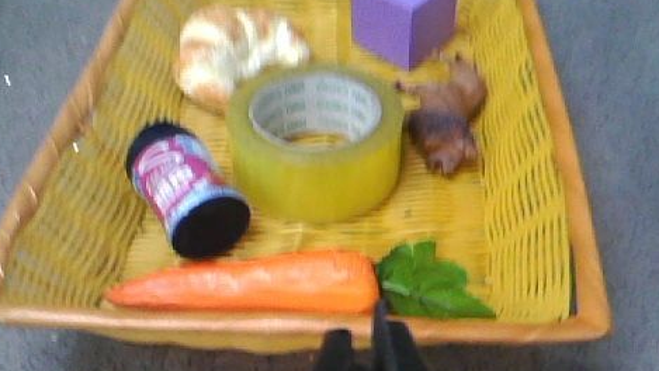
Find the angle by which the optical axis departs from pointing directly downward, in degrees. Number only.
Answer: 47
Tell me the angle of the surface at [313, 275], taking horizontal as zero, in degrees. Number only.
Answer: 18
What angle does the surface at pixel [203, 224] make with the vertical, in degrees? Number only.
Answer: 6
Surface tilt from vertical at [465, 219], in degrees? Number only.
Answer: 88
